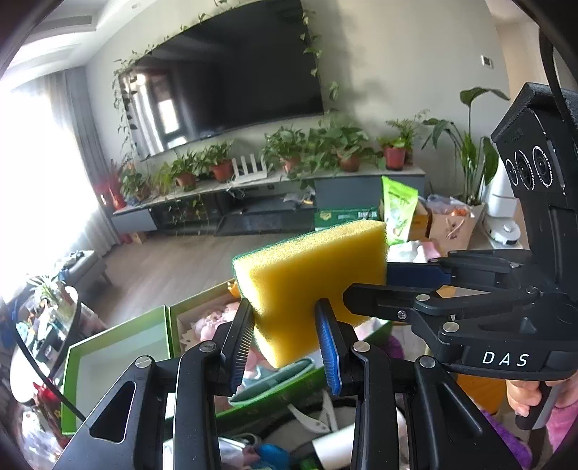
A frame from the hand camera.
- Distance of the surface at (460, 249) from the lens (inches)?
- From the viewpoint of this photo, the surface at (460, 249) is 42.0in away.
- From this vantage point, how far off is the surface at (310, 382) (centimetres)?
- From the viewpoint of this photo, the surface at (310, 382) is 21.7cm away.
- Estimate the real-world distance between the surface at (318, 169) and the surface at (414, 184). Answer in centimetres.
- The segment joining the surface at (318, 169) and the surface at (414, 184) has a length of 59.1cm.
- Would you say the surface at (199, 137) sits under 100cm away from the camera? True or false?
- false
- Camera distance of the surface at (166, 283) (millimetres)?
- From the lens, the surface at (166, 283) is about 1358mm away.
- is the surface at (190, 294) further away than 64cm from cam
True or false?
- true
